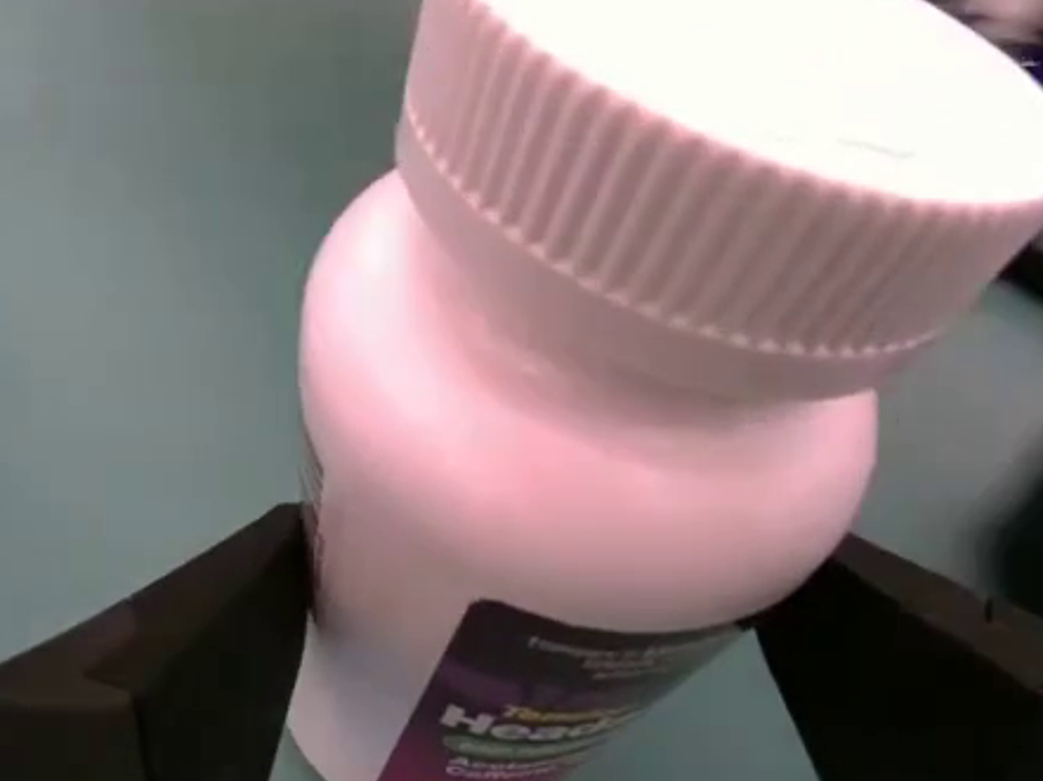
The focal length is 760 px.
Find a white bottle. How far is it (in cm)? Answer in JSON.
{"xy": [737, 168], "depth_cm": 4.4}
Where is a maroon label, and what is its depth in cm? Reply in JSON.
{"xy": [543, 683], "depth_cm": 7.7}
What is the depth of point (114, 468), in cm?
17.2
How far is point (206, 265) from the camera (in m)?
0.218
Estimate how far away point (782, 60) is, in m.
0.052
